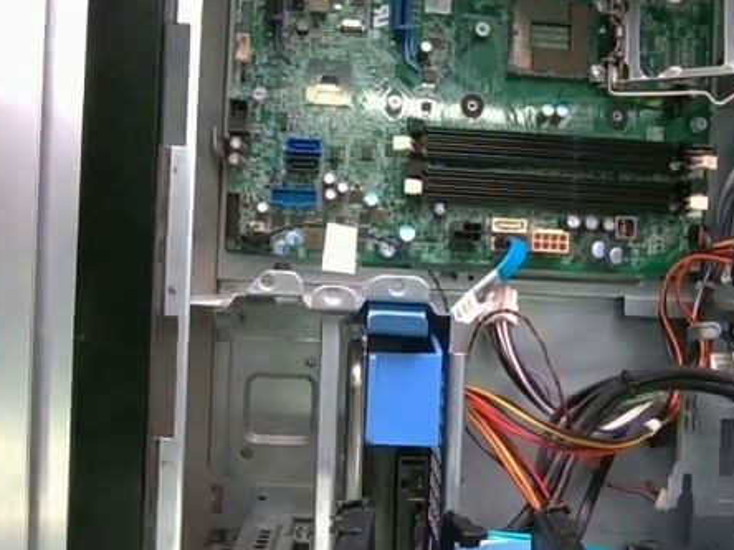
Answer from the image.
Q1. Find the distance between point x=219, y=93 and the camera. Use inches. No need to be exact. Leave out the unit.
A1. 12

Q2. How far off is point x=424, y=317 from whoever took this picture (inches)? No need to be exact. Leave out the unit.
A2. 7

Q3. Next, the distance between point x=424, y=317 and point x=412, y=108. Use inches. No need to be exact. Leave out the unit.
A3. 7

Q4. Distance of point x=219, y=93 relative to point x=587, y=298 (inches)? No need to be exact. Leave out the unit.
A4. 8

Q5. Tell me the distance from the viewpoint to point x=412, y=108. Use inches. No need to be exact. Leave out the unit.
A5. 13

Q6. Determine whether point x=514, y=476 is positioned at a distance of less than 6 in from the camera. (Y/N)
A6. N

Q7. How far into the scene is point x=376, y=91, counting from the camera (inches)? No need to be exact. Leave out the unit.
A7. 13

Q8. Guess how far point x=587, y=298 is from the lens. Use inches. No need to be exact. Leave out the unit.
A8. 13

